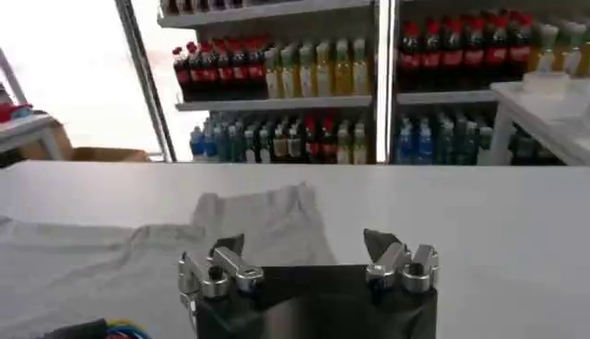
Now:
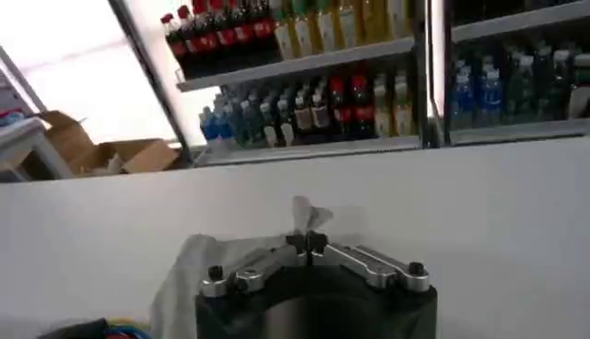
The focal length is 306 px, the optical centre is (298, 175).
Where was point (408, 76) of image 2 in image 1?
[365, 125]
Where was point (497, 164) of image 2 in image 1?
[384, 174]
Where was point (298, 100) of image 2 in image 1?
[277, 132]
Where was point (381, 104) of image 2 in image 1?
[343, 144]
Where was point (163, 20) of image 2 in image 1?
[174, 52]
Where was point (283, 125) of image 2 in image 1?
[262, 150]
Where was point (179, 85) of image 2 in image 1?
[177, 105]
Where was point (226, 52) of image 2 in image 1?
[223, 85]
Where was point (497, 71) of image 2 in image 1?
[429, 130]
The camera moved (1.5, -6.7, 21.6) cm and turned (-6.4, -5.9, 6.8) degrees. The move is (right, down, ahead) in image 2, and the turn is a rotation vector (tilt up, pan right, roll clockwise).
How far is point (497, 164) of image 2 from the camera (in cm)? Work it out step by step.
In image 1: (384, 174)
Lens distortion: small
Corrected for the turn = (384, 174) rotated by (6.4, 5.9, -6.8) degrees = (417, 126)
Parallax in x = 417 - 497 = -80 px
Pixels from centre = 417 - 298 = 119 px
Depth = (focal length · move right - pixels from centre · move ahead) / parallax = (306 · 1.5 - 119 · 21.6) / (-80) = (459 - 2570.4) / (-80) = -2111.4 / (-80) = 26.4 cm
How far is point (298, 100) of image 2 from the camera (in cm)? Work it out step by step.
In image 1: (277, 132)
Lens distortion: small
Corrected for the turn = (277, 132) rotated by (6.4, 5.9, -6.8) degrees = (301, 98)
Parallax in x = 301 - 298 = 3 px, too small to triangulate
Estimated depth ≈ 111.9 cm
